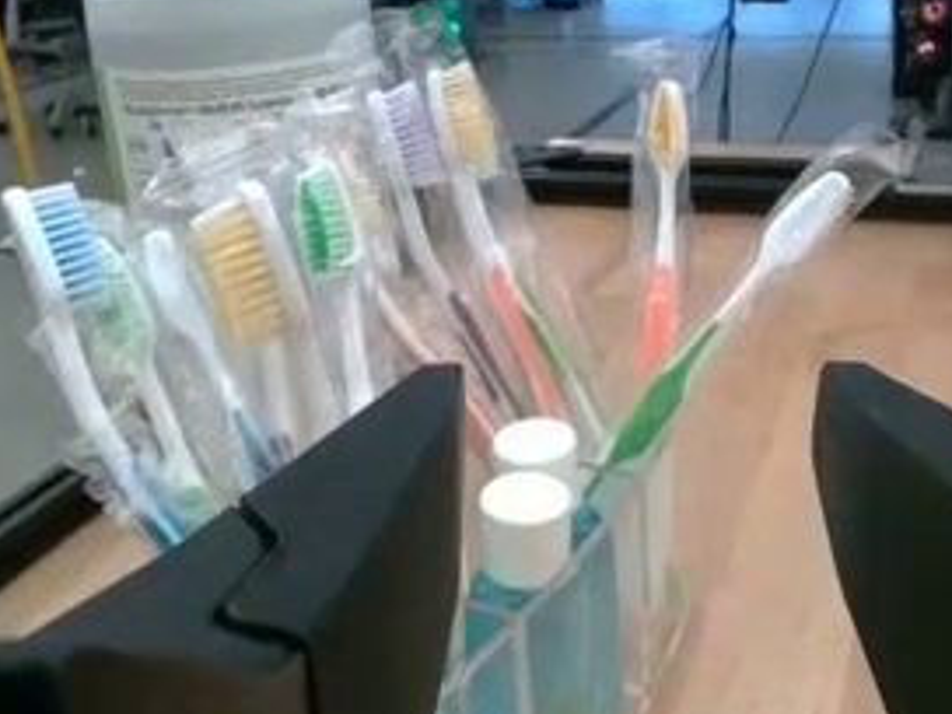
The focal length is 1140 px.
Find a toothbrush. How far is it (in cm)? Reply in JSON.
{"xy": [813, 215], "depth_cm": 31.0}
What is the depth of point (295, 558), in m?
0.067
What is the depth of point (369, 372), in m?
0.303
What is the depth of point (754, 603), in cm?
38.1
